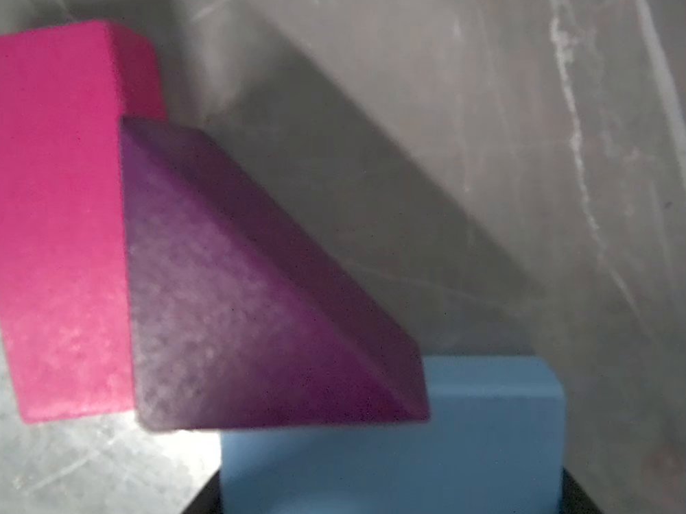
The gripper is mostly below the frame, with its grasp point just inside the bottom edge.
Left of the end effector or right of it, where's the blue block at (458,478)?
Right.
in the cam frame, jaws up or down toward the blue block
Up.
